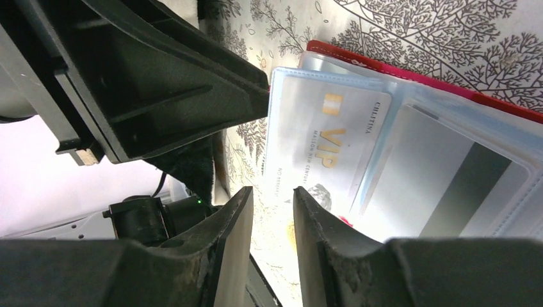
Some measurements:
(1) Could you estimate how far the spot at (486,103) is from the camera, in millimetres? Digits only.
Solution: 106
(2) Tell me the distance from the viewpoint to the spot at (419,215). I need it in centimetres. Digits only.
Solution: 13.0
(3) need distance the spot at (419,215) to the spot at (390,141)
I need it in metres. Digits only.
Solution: 0.038
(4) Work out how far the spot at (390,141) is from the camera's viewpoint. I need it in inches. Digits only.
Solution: 5.3
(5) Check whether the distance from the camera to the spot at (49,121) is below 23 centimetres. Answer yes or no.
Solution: Yes
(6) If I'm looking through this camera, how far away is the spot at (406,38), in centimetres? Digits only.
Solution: 12.9
